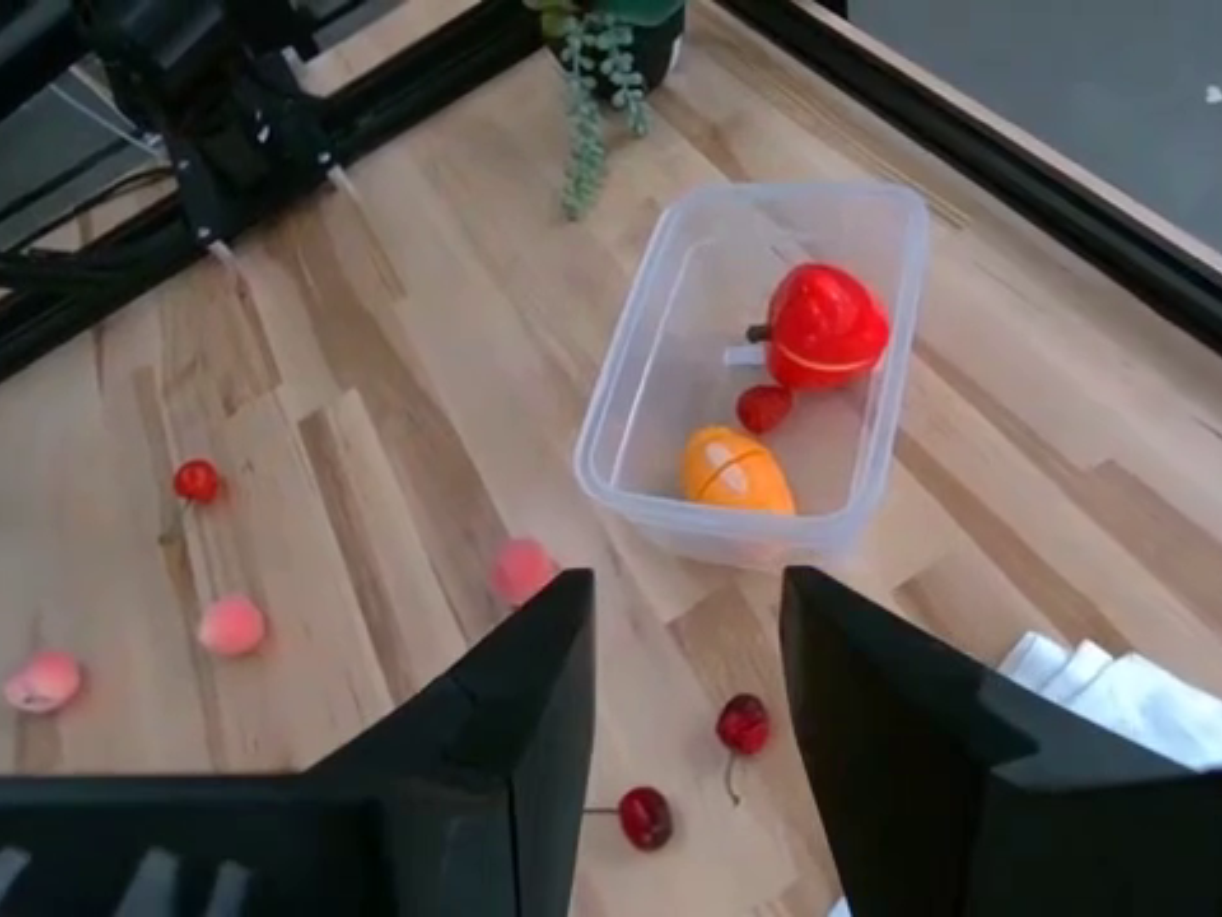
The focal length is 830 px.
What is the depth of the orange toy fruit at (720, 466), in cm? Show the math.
True size ≈ 4.7 cm
Endpoints: (682, 460), (785, 478)
Apparent size = sqrt((785 - 682)^2 + (478 - 460)^2) = 105 px
Distance from the camera = focal length * true size / apparent size = 830 * 4.7 / 105 = 37.2 cm
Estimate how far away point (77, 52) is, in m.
0.883
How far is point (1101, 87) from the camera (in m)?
1.512
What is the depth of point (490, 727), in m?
0.065
